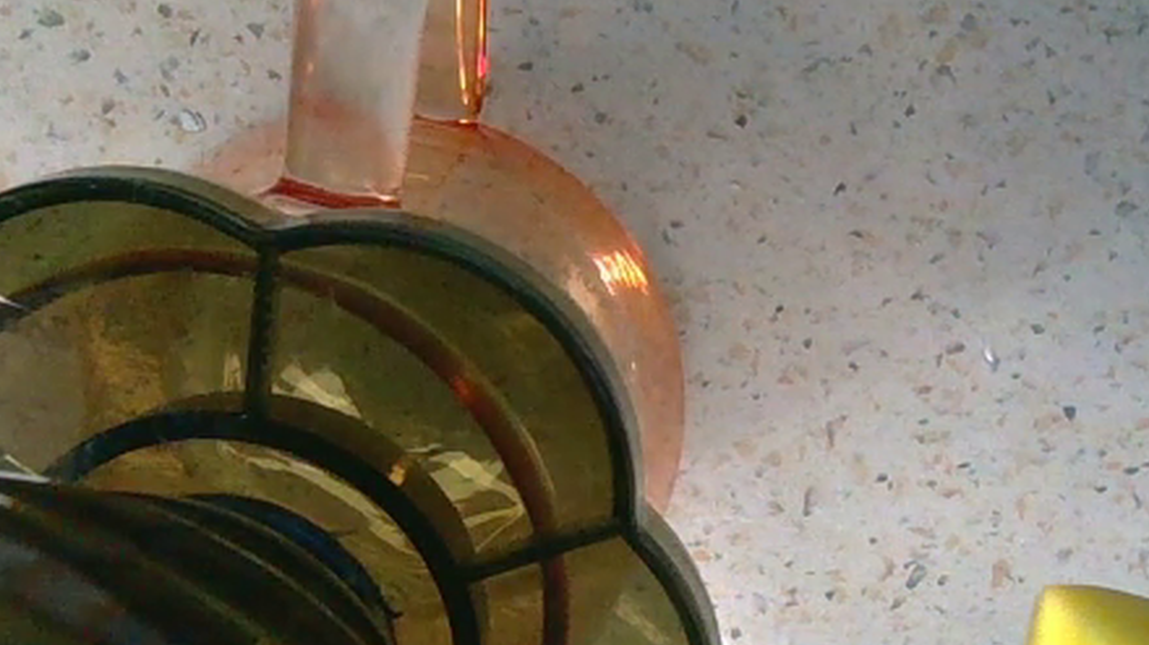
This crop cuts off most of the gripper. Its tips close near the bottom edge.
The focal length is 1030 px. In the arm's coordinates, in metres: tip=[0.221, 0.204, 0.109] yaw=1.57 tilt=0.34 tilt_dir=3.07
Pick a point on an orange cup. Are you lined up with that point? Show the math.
Orange cup: at (400, 56)
Going straight down, the gripper lands at: (664, 607)
Gap right in the image ≈ -0.028 m
Gap up in the image ≈ 0.055 m
Image right, in the arm's axes = (cos(yaw), sin(yaw)) = (cos(1.57), sin(1.57)) = (0.001, 1.000)
Image up, in the arm's axes = (-sin(yaw), cos(yaw)) = (-1.000, 0.001)
Move = gap right × image right + gap up × image up = -0.028 × (0.001, 1.000) + 0.055 × (-1.000, 0.001) = (-0.055, -0.028) m
Target = tip + move = (0.221, 0.204) + (-0.055, -0.028) = (0.166, 0.176) m
Length of the move = √((-0.055)² + (-0.028)²) = 0.062 m
Lined up (within 0.02 m)? 0.062 ≥ 0.02, so no
